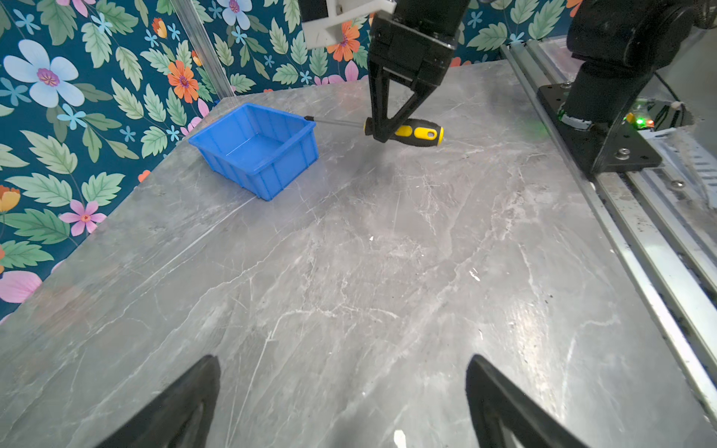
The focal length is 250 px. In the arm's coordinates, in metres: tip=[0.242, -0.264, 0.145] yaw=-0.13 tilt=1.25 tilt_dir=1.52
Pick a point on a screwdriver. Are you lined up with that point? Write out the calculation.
Screwdriver: at (419, 133)
Spot straight below the gripper: (386, 427)
Gap right in the picture ~ 0.073 m
Gap up in the picture ~ 0.216 m
Picture right, in the arm's axes = (cos(yaw), sin(yaw)) = (cos(-0.13), sin(-0.13)) = (0.992, -0.130)
Picture up, in the arm's axes = (-sin(yaw), cos(yaw)) = (0.130, 0.992)
Move = gap right * picture right + gap up * picture up = 0.073 * (0.992, -0.130) + 0.216 * (0.130, 0.992) = (0.100, 0.205) m
New position = tip + move = (0.242, -0.264) + (0.100, 0.205) = (0.342, -0.059) m
Distance to move = sqrt(0.100**2 + 0.205**2) = 0.228 m
Lined up (within 0.02 m)? 0.228 >= 0.02, so no
